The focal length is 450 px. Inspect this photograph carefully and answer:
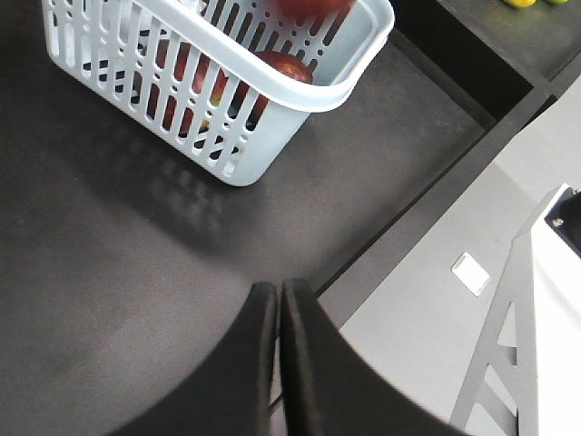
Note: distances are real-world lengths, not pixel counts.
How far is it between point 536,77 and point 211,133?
0.512 meters

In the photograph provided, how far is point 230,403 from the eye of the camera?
0.213ft

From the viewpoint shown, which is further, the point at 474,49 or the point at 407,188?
the point at 474,49

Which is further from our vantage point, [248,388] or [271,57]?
[271,57]

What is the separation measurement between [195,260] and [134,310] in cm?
6.1

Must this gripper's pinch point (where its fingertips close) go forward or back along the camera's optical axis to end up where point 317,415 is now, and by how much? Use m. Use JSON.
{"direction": "back", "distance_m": 0.059}

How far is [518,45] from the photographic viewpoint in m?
0.846

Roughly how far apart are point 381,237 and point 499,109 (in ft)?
1.325

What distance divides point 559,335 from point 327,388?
420 mm

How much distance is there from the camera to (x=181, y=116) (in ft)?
1.195

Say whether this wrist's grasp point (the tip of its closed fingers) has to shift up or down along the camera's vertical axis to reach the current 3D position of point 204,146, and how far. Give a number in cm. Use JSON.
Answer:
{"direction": "up", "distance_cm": 7.4}

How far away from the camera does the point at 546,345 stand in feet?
1.310

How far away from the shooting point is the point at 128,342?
303 mm

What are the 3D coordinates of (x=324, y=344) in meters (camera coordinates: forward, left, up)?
(0.084, -0.008, -0.027)

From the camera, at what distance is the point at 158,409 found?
0.064 m

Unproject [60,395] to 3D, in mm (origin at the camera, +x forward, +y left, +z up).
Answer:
(271, 134, -118)

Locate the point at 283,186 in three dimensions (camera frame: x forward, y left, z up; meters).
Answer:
(0.437, -0.001, 0.012)

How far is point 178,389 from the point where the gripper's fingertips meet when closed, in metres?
0.054

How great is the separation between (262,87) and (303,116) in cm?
5.2

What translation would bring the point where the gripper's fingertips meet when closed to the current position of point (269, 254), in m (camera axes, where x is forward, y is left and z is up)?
(0.267, 0.012, -0.018)

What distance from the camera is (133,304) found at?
318mm

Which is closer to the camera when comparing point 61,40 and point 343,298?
point 343,298

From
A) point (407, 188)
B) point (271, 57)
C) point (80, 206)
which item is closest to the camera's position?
point (80, 206)

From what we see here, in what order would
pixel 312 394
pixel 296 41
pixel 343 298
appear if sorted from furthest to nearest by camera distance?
pixel 296 41, pixel 343 298, pixel 312 394

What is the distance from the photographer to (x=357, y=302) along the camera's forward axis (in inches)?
12.43

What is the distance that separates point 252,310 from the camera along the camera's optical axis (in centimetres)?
9.7

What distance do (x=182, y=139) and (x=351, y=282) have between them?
19.2cm
